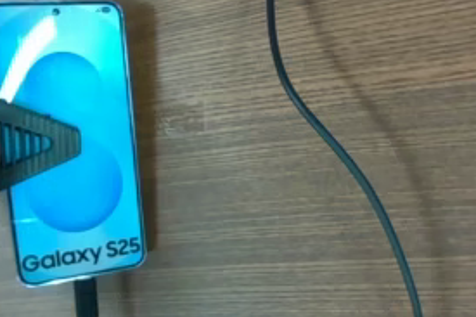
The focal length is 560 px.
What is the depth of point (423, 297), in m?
0.280
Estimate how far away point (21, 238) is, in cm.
29.0
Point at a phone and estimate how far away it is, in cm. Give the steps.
Pixel: (59, 66)
Edges: (52, 3), (83, 277)
Size in the image = √((83 - 52)² + (277 - 3)²) = 276 px
Actual size ≈ 14.4 cm
Distance = focal length · actual size / size in the image = 560 · 14.4 / 276 = 29.2 cm
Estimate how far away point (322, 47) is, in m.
0.289
